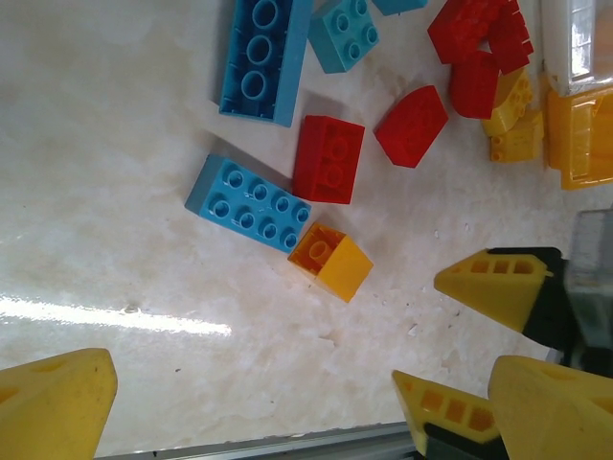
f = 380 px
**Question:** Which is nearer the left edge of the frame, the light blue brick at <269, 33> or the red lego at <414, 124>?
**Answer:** the light blue brick

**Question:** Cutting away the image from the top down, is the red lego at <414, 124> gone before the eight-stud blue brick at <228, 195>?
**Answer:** yes

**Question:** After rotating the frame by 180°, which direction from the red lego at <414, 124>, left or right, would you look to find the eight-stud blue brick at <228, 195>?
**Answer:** right

